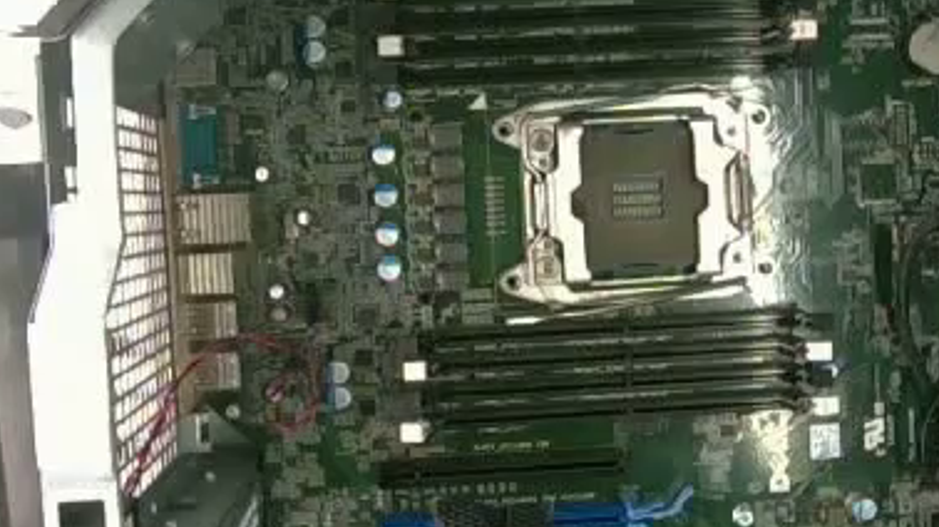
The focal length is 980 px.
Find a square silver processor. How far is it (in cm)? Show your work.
Location: (644, 185)
Edges: (526, 205), (766, 187)
Span in the image = sqrt((766 - 526)^2 + (205 - 187)^2) = 241 px
Real span: about 9.0 cm
Distance from the camera = focal length * real span / span in the image = 980 * 9.0 / 241 = 36.6 cm
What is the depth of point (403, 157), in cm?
35.8
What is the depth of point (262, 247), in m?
0.358
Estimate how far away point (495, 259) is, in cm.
36.1
